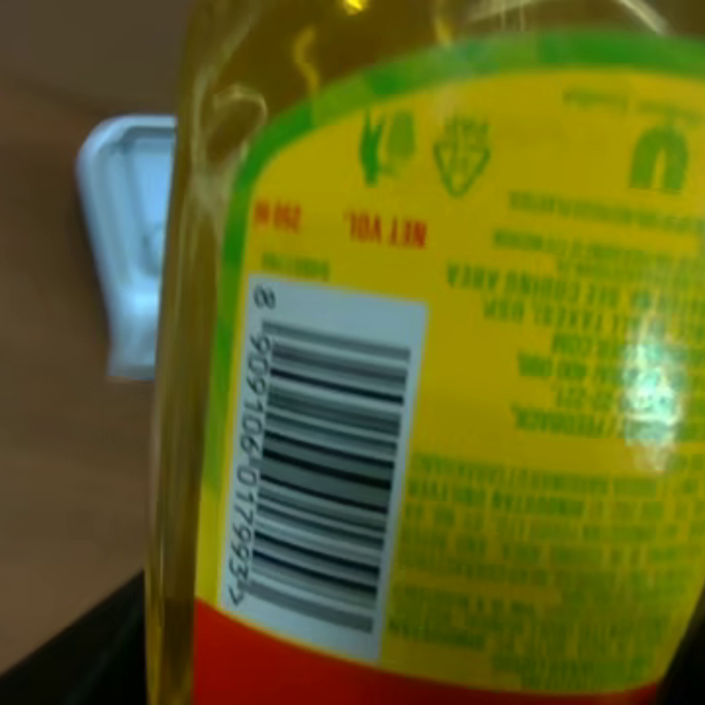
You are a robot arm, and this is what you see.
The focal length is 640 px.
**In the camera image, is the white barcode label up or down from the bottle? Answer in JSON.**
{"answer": "down"}

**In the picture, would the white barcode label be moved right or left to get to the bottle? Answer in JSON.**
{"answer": "right"}

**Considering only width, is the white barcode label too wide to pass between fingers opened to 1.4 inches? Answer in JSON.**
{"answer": false}

